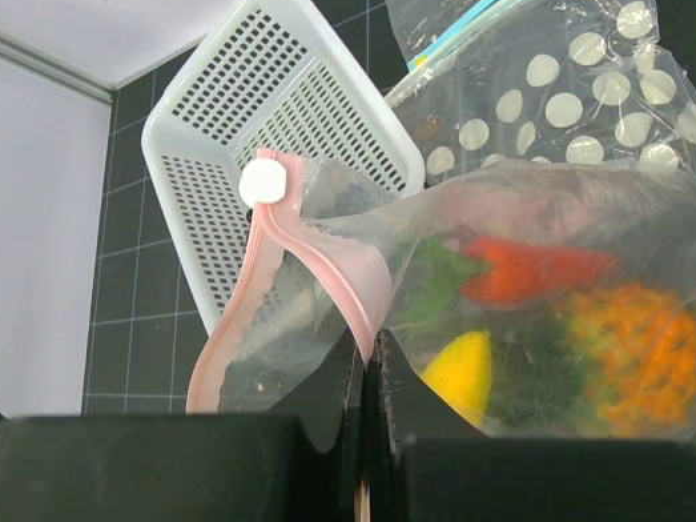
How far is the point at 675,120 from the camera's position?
0.378m

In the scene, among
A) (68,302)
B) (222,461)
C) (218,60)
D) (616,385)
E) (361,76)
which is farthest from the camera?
(68,302)

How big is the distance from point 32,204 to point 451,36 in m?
0.702

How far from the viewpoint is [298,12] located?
563 millimetres

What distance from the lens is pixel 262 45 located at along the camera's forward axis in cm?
60.6

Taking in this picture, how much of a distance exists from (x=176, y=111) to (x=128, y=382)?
382 mm

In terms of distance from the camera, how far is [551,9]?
0.452m

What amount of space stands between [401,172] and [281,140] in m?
0.261

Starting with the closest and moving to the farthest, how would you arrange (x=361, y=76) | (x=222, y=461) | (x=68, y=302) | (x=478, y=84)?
(x=222, y=461)
(x=361, y=76)
(x=478, y=84)
(x=68, y=302)

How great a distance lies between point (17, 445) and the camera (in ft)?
0.111

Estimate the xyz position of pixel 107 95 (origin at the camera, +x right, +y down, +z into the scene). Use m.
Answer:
(-0.424, -0.292, 0.947)

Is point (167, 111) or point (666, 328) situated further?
point (167, 111)

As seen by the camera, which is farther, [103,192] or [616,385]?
[103,192]

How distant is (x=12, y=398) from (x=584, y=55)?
2.848 feet

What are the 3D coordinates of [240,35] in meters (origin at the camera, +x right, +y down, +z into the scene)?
(-0.119, -0.250, 0.590)

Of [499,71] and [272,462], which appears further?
[499,71]

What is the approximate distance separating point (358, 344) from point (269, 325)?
6.4cm

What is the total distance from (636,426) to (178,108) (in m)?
0.574

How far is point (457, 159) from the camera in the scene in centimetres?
49.2

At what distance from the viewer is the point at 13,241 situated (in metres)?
0.820

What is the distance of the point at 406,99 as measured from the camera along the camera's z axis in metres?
0.539

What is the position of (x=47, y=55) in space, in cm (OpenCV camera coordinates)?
(-48.8, -33.4, 87.9)

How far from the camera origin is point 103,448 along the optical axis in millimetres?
34
